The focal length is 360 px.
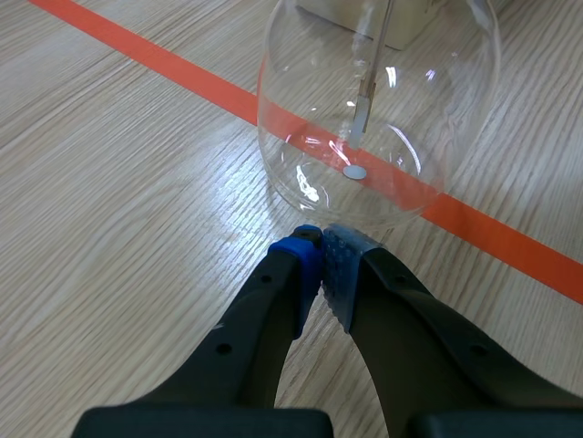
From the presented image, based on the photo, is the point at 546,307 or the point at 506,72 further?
the point at 506,72

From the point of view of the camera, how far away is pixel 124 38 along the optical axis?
245 millimetres

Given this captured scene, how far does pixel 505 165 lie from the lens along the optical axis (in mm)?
193

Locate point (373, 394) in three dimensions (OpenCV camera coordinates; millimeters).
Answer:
(30, 65, 138)

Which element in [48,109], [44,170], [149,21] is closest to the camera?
[44,170]

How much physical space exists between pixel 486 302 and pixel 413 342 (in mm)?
83

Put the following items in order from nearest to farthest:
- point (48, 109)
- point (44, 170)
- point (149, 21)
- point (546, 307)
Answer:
point (546, 307) < point (44, 170) < point (48, 109) < point (149, 21)

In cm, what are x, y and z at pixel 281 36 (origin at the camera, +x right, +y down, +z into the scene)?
(-0.8, -12.9, 24.3)

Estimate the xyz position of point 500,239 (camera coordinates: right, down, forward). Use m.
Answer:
(0.099, 0.006, 0.171)

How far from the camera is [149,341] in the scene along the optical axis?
0.483 feet

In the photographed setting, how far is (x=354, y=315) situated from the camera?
131 mm

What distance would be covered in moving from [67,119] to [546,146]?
275 millimetres

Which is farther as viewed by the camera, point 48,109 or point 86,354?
point 48,109

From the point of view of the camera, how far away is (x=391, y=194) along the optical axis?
180 millimetres

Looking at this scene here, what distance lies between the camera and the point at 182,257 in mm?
165

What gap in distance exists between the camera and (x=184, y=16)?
0.257 meters

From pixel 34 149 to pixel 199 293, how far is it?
0.131 m

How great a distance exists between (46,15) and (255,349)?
30.7cm

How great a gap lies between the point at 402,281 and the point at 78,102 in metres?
0.214

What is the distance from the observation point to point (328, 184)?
18.4 cm

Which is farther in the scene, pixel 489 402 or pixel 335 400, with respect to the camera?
pixel 335 400

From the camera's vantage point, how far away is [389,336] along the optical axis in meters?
0.105

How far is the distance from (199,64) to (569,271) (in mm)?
236
